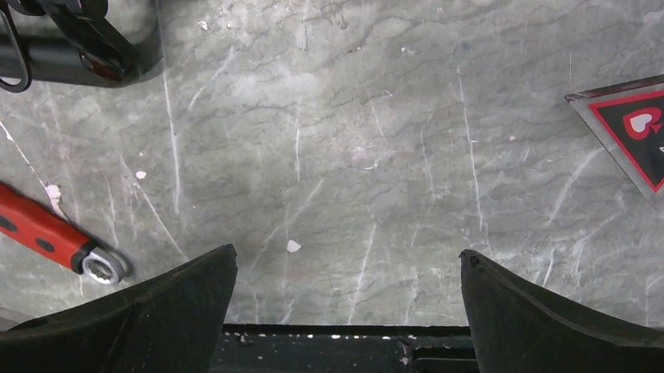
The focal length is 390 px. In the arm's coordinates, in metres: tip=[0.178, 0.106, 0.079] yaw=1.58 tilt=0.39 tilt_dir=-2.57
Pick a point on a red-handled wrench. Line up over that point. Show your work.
Red-handled wrench: at (14, 213)
Going straight down, the gripper lands at: (378, 175)
Gap right in the picture: about -0.252 m
Gap up in the picture: about -0.045 m
Picture right, in the arm's axes = (cos(yaw), sin(yaw)) = (cos(1.58), sin(1.58)) = (-0.009, 1.000)
Picture up, in the arm's axes = (-sin(yaw), cos(yaw)) = (-1.000, -0.009)
Move = gap right * picture right + gap up * picture up = -0.252 * (-0.009, 1.000) + (-0.045) * (-1.000, -0.009) = (0.047, -0.252) m
Goal = tip + move = (0.178, 0.106) + (0.047, -0.252) = (0.225, -0.146) m
Distance to move = sqrt(0.047^2 + (-0.252)^2) = 0.256 m
Lined up before moving (within 0.02 m)? 0.256 >= 0.02, so no
